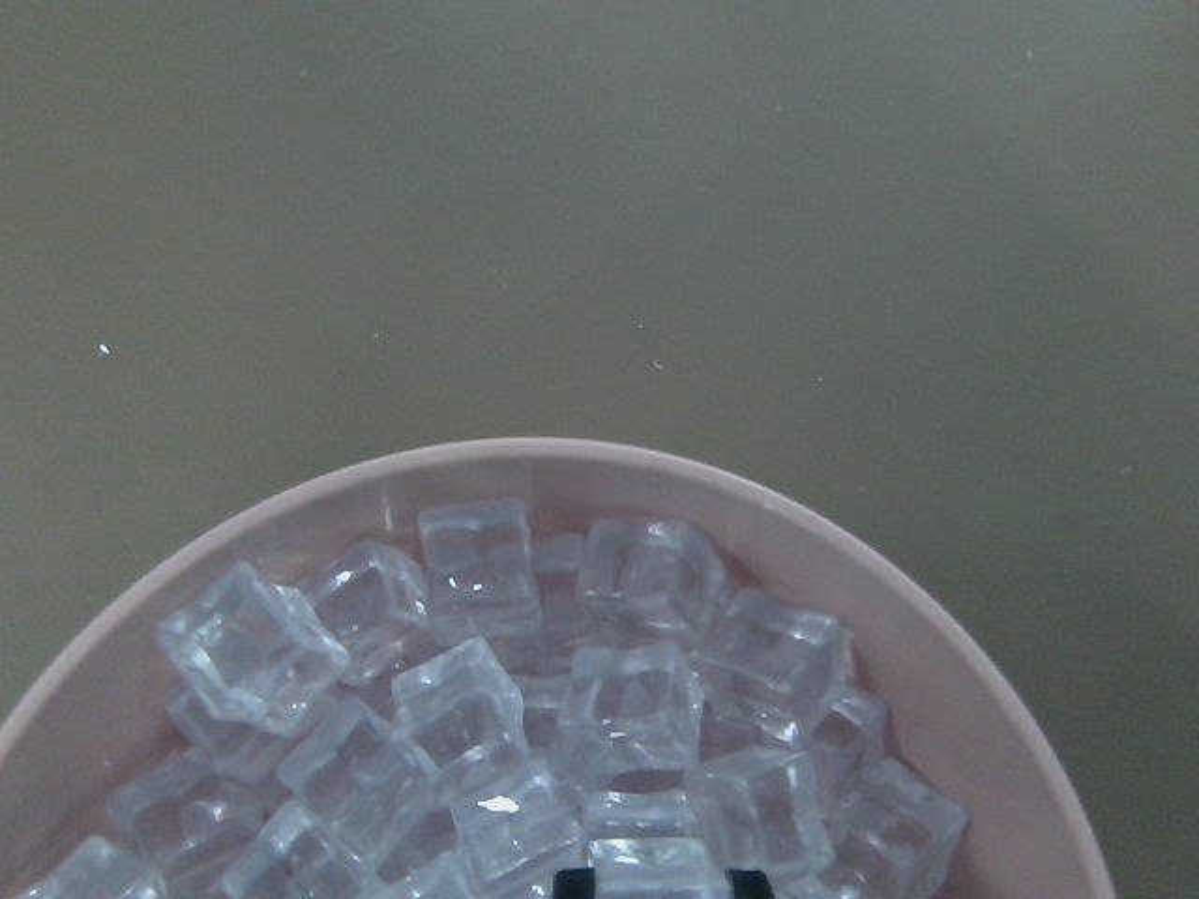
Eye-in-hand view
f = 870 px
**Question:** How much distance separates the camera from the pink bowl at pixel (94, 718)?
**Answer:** Depth: 0.153 metres.

